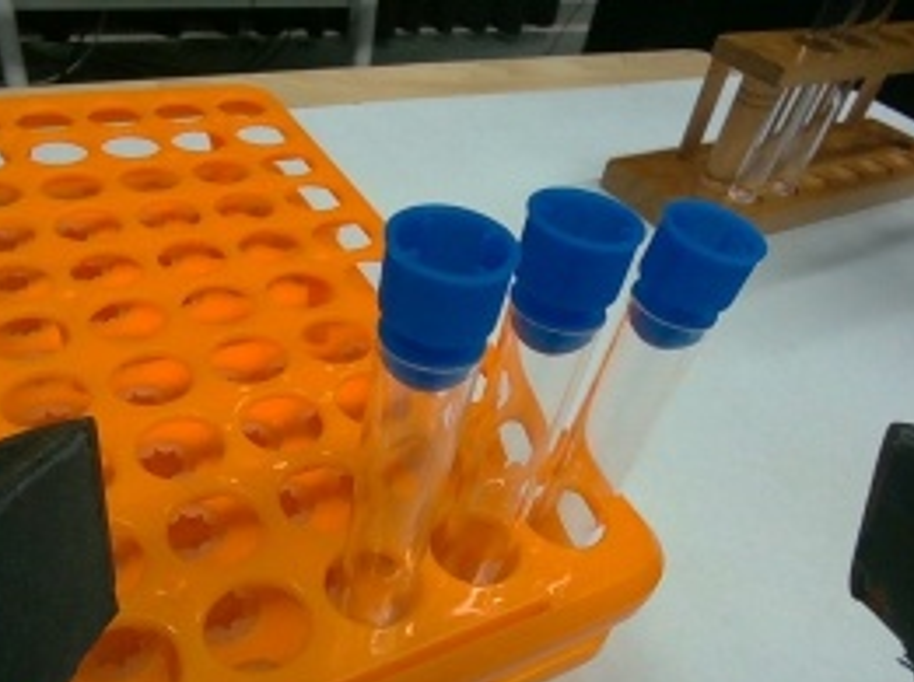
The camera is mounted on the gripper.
- Relative position in the image: is the blue cap at (x=449, y=250) right or left of the blue stopper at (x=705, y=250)?
- left
- If someone dragged the blue stopper to the orange rack at (x=148, y=229), would that drag bring the object closer to the camera or farther from it?
- farther
- To get to the orange rack at (x=148, y=229), must the blue cap at (x=449, y=250) move right or left in the picture?
- left
- is the orange rack at (x=148, y=229) farther from the camera than the blue cap at (x=449, y=250) or closer? one word please
- farther
